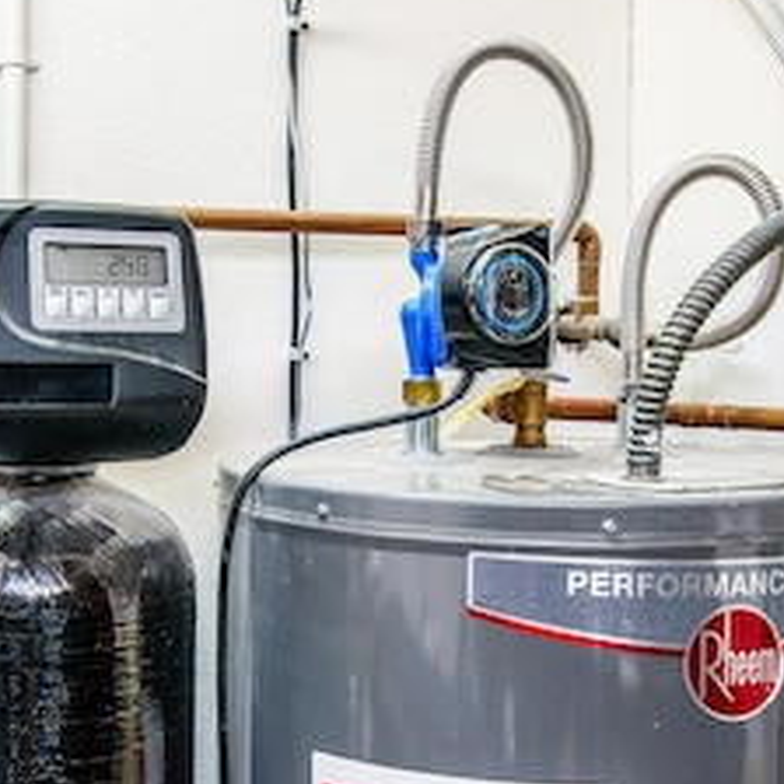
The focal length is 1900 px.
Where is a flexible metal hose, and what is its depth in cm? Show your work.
Location: (645, 239)
Edges: (624, 390), (743, 159)
Apparent span = √((743 - 624)² + (390 - 159)²) = 260 px
Physical span ≈ 23.4 cm
Depth = focal length · physical span / apparent span = 1900 · 23.4 / 260 = 171.0 cm
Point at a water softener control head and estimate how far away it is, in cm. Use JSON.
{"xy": [61, 334], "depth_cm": 147.6}
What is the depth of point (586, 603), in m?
1.380
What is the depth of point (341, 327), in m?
2.060
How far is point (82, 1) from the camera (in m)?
1.882
